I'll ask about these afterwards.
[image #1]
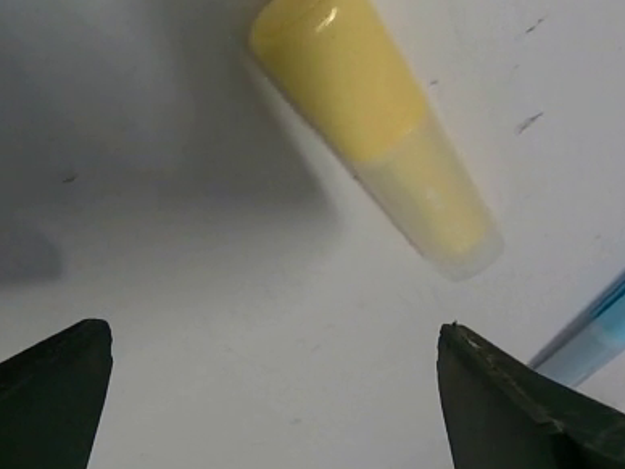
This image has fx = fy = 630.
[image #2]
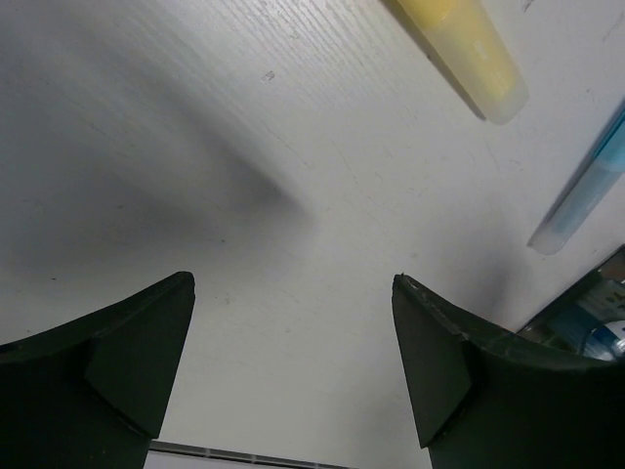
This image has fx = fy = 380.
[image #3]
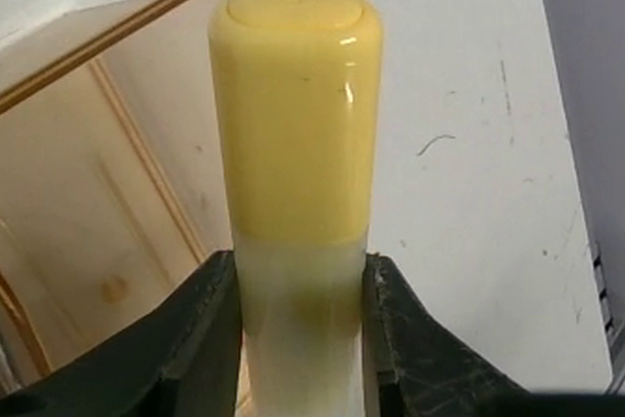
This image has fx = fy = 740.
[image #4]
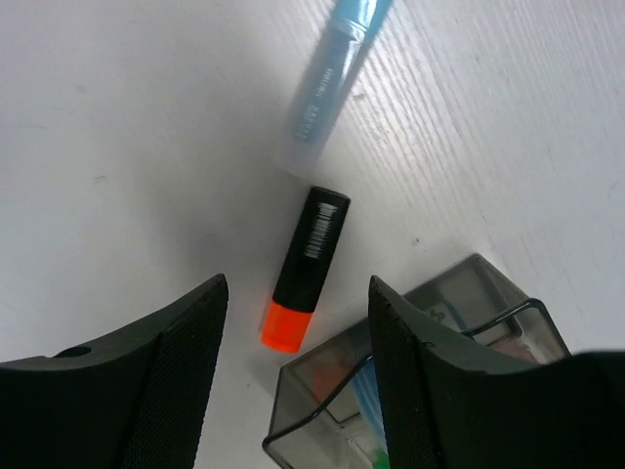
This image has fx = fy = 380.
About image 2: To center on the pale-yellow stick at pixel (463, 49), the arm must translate right.
